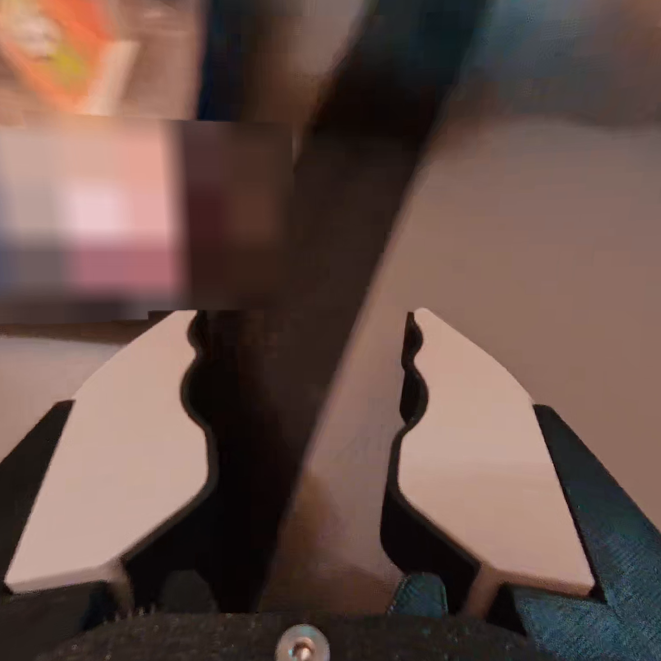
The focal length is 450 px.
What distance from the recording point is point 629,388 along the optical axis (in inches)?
6.45

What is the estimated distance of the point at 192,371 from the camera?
0.097 meters

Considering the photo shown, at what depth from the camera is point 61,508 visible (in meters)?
0.065

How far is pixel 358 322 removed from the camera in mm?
160

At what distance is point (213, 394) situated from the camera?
0.484 feet

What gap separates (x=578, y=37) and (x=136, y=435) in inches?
9.30

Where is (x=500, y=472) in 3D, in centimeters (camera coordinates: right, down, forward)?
(2.8, 2.5, 7.7)

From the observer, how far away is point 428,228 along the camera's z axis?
0.172 m

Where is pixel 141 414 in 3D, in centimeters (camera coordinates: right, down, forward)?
(-3.6, 1.7, 8.4)

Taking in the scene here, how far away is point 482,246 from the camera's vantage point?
173mm

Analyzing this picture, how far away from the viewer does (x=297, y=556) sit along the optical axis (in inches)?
5.41

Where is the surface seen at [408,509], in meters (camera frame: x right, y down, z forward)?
(0.012, 0.028, 0.069)

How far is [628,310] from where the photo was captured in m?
0.172
